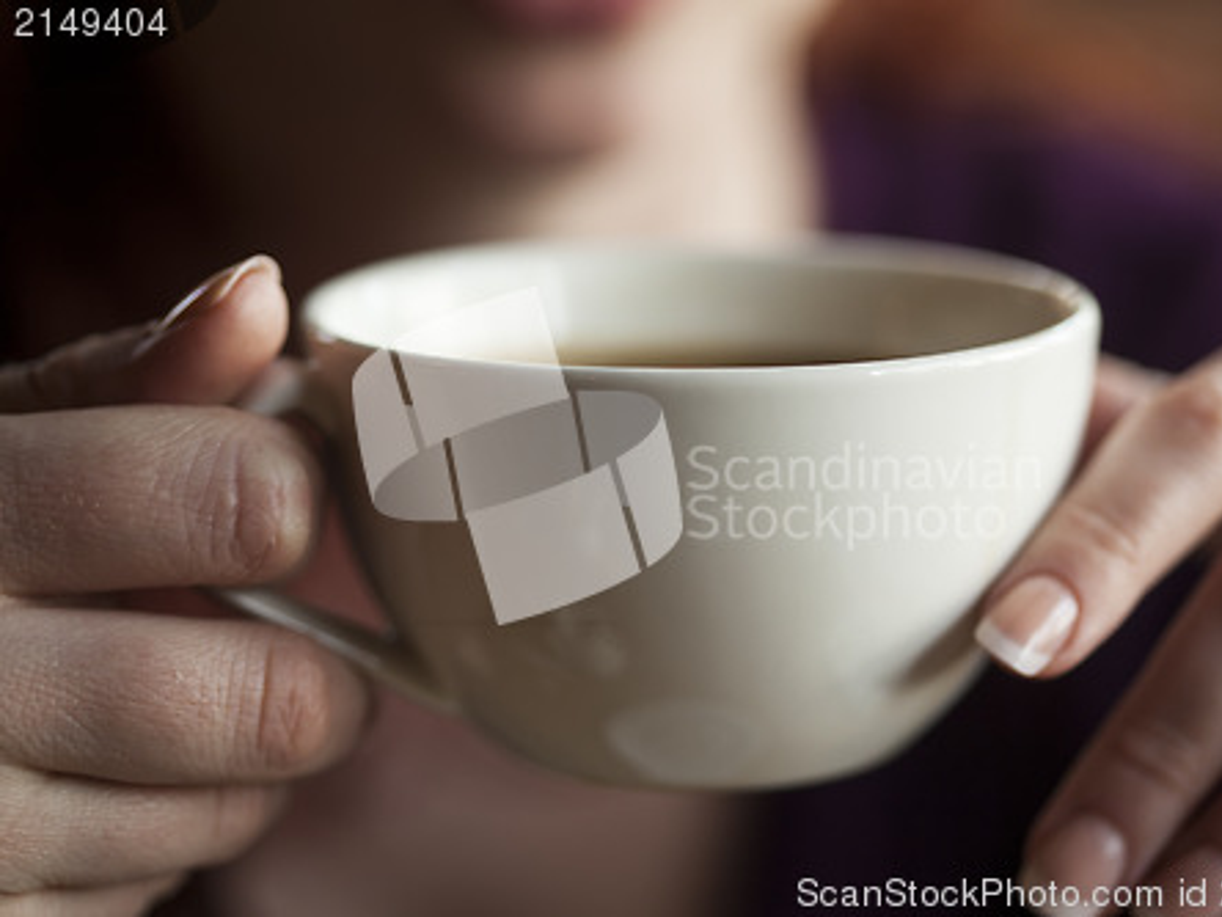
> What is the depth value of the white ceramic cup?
21.4 cm from the camera.
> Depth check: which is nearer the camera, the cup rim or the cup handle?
The cup handle is closest.
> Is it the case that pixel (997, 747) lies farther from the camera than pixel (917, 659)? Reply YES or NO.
YES
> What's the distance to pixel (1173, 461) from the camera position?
25.6 cm or so.
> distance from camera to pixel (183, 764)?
Its depth is about 23.7 cm.
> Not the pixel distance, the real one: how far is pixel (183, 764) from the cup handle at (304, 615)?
About 2.3 cm.
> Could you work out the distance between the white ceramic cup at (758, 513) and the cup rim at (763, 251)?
8.4 cm or so.
